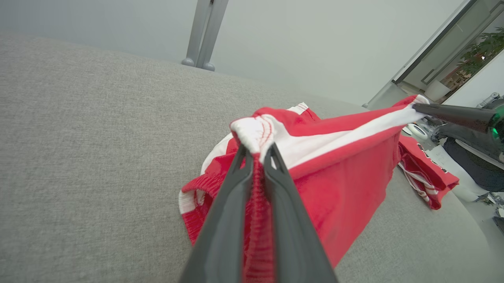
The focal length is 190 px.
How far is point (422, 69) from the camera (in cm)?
363.8
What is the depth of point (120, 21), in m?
0.49
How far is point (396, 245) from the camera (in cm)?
24.1
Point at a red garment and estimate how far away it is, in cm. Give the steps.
Location: (433, 181)
Edges: (409, 183), (431, 159)
Span in the image = sqrt((431 - 409)^2 + (183 - 159)^2) = 33 px
True span: about 6.1 cm
Depth = focal length * true span / span in the image = 190 * 6.1 / 33 = 35.1 cm
